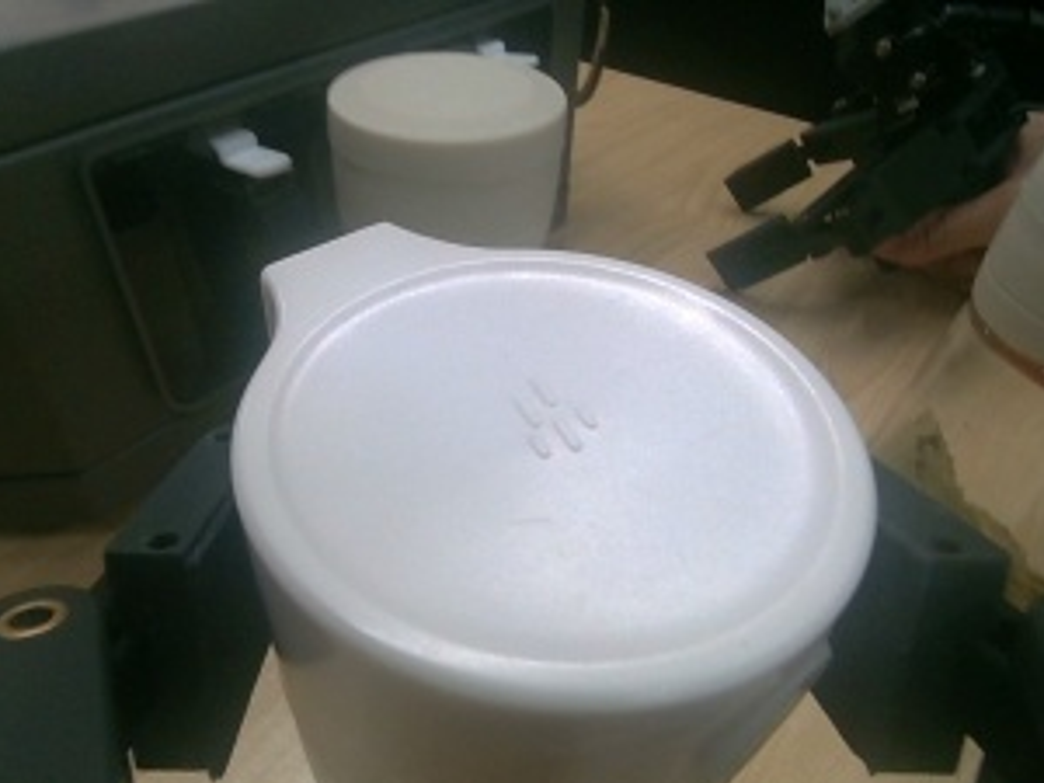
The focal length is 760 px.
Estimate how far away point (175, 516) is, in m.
0.077
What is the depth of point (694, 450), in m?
0.075
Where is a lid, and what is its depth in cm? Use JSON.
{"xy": [551, 478], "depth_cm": 7.2}
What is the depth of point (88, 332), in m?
0.203
